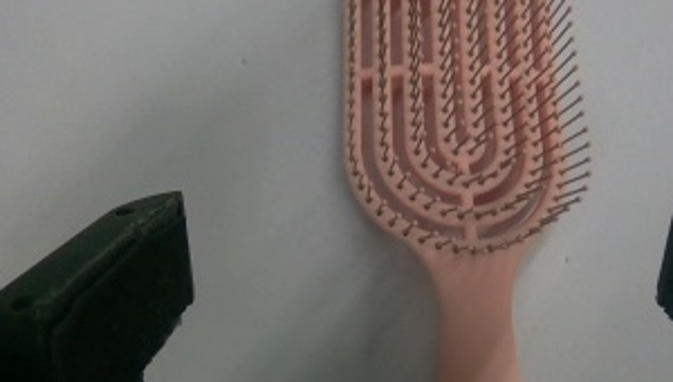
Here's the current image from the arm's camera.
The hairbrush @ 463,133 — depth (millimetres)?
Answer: 151 millimetres.
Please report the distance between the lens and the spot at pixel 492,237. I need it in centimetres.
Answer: 14.2 centimetres.
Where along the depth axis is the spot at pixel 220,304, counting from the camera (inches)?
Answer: 6.3 inches.
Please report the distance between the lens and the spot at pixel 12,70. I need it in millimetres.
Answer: 177 millimetres.
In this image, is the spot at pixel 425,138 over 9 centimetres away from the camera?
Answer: Yes.
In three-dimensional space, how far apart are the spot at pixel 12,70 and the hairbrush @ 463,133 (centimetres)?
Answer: 15.5 centimetres.
